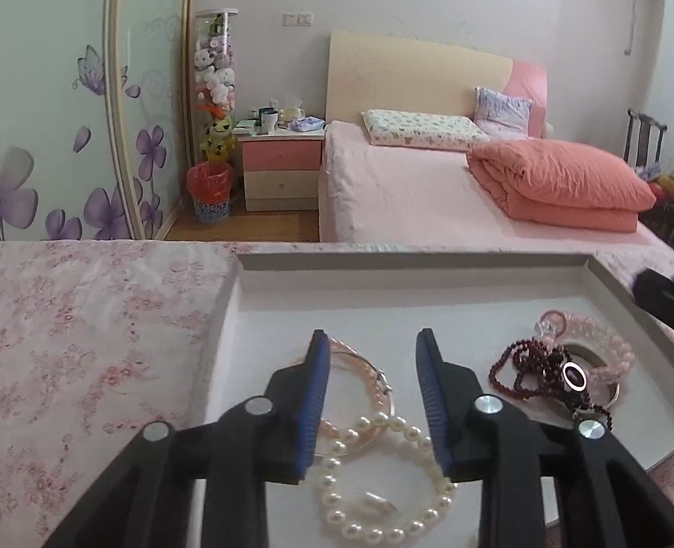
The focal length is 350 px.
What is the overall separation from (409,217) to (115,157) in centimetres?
122.2

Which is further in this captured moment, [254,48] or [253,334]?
[254,48]

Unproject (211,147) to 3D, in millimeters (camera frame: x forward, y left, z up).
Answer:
(1869, 759, 732)

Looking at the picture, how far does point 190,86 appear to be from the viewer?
1755 millimetres

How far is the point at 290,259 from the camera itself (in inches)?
10.15

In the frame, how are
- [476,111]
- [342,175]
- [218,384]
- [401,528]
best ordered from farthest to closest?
[476,111] > [342,175] > [218,384] > [401,528]

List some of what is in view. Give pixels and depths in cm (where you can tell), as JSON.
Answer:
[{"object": "pearl bracelet", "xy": [386, 486]}, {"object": "white tray", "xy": [239, 317], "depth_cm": 24.3}]

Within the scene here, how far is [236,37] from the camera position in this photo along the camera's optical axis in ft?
5.50

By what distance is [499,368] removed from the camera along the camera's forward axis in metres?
0.21

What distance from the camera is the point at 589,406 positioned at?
16.5cm

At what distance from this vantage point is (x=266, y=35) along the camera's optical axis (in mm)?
1687

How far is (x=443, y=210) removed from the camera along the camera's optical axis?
1.10 m

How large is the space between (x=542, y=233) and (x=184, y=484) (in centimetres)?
122.9

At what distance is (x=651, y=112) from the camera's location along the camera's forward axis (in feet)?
5.81

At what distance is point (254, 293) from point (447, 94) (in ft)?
6.90

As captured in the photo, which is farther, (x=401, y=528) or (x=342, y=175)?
(x=342, y=175)

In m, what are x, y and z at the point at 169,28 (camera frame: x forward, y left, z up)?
(1.386, 0.966, 1.305)

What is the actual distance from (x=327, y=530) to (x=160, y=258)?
0.27 meters
